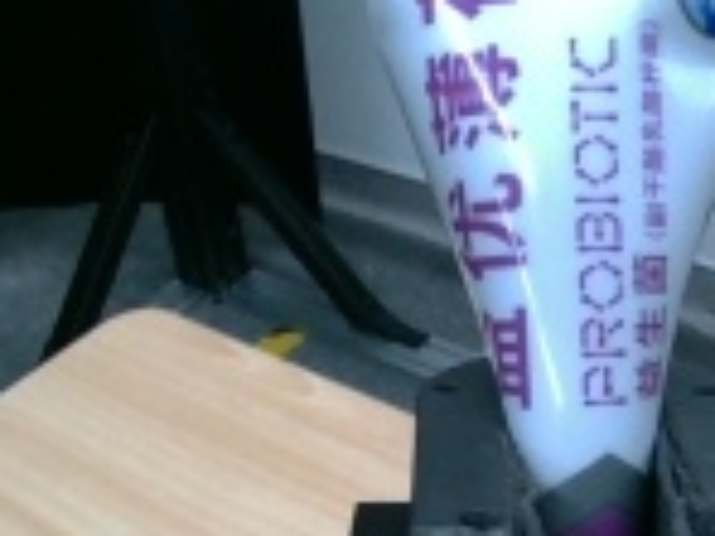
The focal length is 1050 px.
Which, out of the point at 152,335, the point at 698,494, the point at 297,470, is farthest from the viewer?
the point at 152,335

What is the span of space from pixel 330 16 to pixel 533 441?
1.567 m

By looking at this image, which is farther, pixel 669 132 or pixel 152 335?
pixel 152 335

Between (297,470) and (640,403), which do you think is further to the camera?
(297,470)

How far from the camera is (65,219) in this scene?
1914 mm

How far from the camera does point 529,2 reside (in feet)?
0.260

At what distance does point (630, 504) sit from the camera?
8.6 centimetres

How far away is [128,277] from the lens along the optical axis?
1.775 meters

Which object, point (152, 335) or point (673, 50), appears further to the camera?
point (152, 335)

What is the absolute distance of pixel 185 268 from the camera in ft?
5.418

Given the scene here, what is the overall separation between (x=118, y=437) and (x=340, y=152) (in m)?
1.270

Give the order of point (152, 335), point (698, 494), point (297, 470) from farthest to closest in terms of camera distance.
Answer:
point (152, 335), point (297, 470), point (698, 494)

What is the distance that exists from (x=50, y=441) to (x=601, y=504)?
446 millimetres

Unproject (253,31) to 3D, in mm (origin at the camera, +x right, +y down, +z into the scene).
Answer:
(-132, -309, 1455)

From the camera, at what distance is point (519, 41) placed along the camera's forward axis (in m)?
0.080

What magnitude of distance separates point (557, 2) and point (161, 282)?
1.700 m

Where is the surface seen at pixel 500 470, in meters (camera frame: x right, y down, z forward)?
(0.011, 0.016, 0.082)

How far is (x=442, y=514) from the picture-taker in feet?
0.250

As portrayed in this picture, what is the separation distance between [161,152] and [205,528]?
1.116 metres

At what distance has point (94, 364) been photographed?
542mm

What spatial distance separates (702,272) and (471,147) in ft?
4.678

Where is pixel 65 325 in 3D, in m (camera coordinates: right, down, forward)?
(-0.400, 0.084, 1.510)

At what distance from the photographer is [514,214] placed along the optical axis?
3.24 inches
